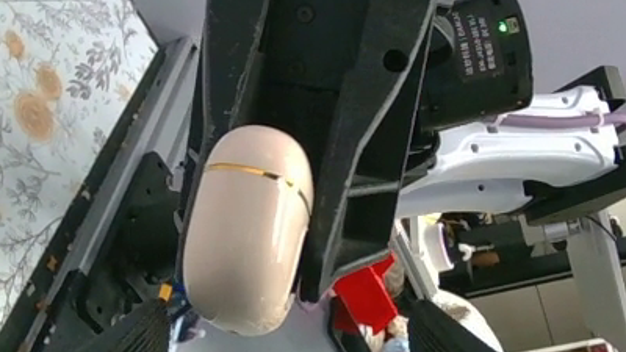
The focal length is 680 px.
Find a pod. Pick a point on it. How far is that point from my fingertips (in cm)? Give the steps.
Where the fingertips would meet: pixel (290, 307), depth ≈ 14.9 cm
Pod: pixel (254, 193), depth ≈ 13.4 cm
Forward = object depth - fingertip depth = 13.4 - 14.9 = -1.5 cm
Right of the fingertips ≈ -0.7 cm
Down from the fingertips ≈ -2.5 cm
Straight-line distance = √(forward² + right² + down²) = √((-1.5)² + (-0.7)² + (-2.5)²) = 3.0 cm
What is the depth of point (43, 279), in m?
0.470
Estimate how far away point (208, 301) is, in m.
0.134
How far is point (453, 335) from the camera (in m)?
0.118
